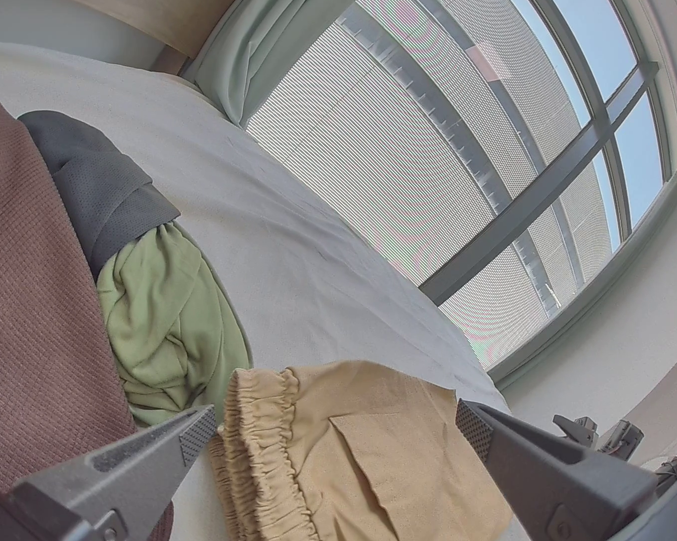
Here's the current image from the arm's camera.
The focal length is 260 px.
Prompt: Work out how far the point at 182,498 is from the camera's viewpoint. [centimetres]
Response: 8.7cm

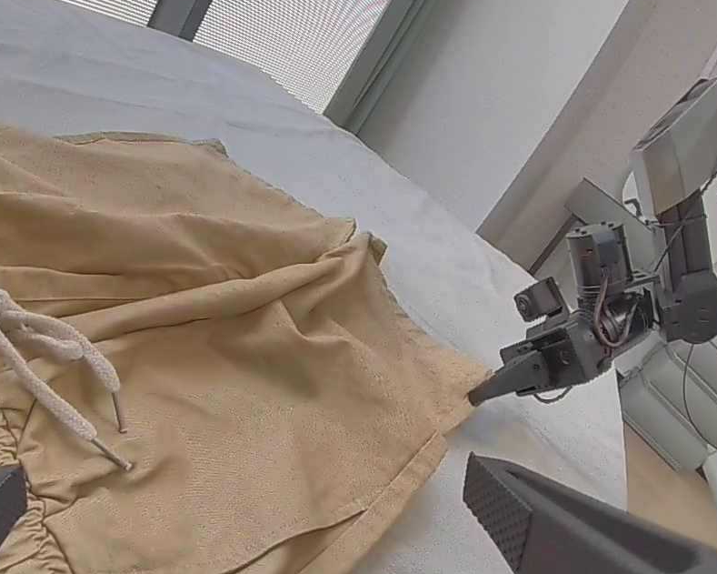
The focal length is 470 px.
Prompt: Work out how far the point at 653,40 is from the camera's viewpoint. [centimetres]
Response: 219.1cm

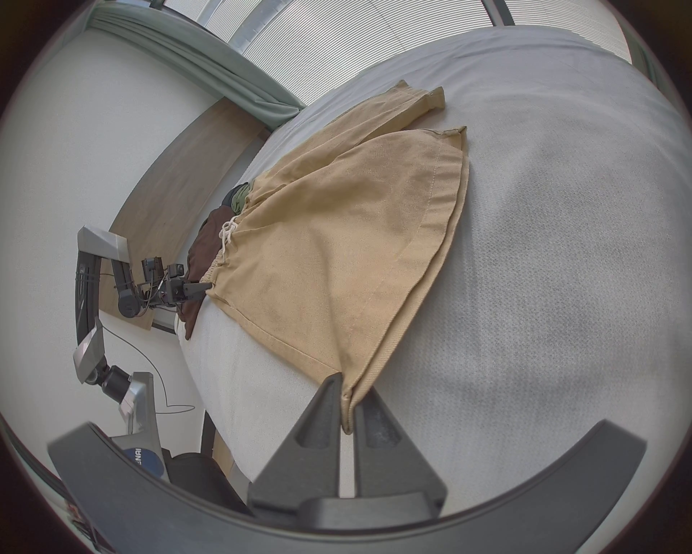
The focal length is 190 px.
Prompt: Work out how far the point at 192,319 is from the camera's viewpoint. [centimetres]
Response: 41.8cm

